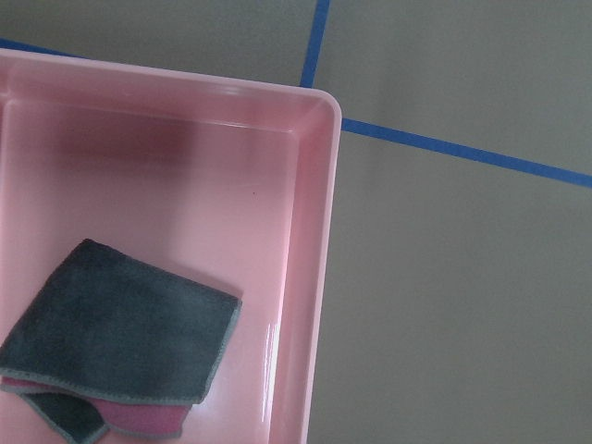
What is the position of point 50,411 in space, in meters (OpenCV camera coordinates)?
(-0.186, 0.144, 0.321)

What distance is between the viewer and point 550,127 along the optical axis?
36.8 cm

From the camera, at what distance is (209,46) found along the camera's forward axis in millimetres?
329

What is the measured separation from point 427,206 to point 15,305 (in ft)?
1.10

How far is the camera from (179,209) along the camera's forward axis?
33.2 cm

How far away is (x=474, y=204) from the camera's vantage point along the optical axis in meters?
0.36

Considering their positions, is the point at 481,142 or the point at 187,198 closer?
the point at 187,198

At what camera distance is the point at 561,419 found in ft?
1.28

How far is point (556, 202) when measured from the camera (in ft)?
1.23

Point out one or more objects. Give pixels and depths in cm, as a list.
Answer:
- folded grey cloth (120,337): 31.9 cm

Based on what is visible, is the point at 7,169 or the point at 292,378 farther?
the point at 7,169

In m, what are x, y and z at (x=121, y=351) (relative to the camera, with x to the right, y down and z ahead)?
(-0.131, 0.097, 0.319)

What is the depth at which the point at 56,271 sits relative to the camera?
12.55 inches

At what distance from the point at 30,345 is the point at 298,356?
0.20 m

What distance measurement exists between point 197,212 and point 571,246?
32.6 centimetres

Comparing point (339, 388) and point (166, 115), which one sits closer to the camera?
point (166, 115)

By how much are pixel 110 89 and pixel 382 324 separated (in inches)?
10.73

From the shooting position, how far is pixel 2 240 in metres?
0.32
